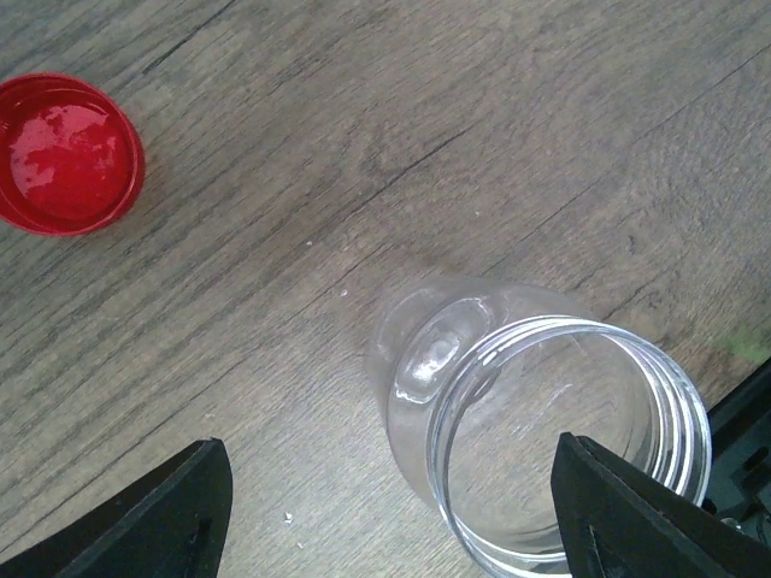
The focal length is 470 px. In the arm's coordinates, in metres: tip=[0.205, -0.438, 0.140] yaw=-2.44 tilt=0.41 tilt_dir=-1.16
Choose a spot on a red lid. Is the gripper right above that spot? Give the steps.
Red lid: at (70, 149)
Going straight down, the gripper lands at: (359, 356)
Offset right in the picture ≈ -0.123 m
Offset up in the picture ≈ 0.093 m
Picture right, in the arm's axes = (cos(yaw), sin(yaw)) = (cos(-2.44), sin(-2.44)) = (-0.764, -0.645)
Picture up, in the arm's axes = (-sin(yaw), cos(yaw)) = (0.645, -0.764)
Move = offset right × picture right + offset up × picture up = -0.123 × (-0.764, -0.645) + 0.093 × (0.645, -0.764) = (0.154, 0.008) m
Goal = tip + move = (0.205, -0.438) + (0.154, 0.008) = (0.359, -0.430) m
Distance to move = √(0.154² + 0.008²) = 0.154 m
Lined up (within 0.02 m)? 0.154 ≥ 0.02, so no
